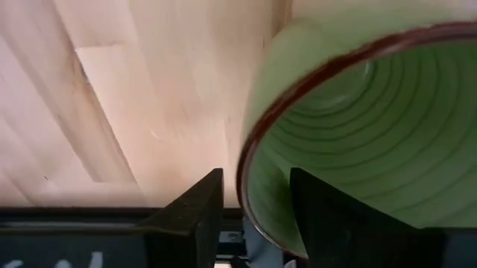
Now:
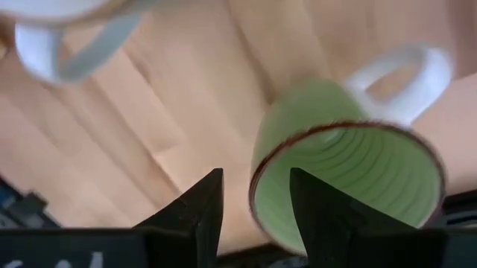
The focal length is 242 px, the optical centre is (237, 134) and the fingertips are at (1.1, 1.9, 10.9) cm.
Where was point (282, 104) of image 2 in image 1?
[305, 25]
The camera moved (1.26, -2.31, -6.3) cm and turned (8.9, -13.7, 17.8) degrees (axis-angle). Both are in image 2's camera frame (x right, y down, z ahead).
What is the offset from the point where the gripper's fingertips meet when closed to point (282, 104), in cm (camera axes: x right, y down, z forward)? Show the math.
Match in image 1: (305, 25)
Lens distortion: small
Corrected for the turn = (305, 25) rotated by (-8.9, 13.7, -17.8) degrees = (332, 36)
Disparity in y = 36 - 104 = -68 px
Pixels from centre = 36 - 134 = -98 px
Depth = (focal length * move down - pixels from centre * move ahead) / disparity = (242 * (-2.31) - (-98) * (-6.3)) / (-68) = (-559.02 - 617.4) / (-68) = -1176.42 / (-68) = 17.3 cm
Right of the camera = (x - centre x) * depth / focal length = (282 - 237) * 17.3 / 242 = 3.2 cm
Down from the camera = (y - centre y) * depth / focal length = (104 - 134) * 17.3 / 242 = -2.1 cm
Offset = (right, down, depth) - fingertips = (3.2, -2.1, 17.3) - (1.1, 1.9, 10.9) = (2.1, -4.0, 6.4) cm
Between the fingers? no
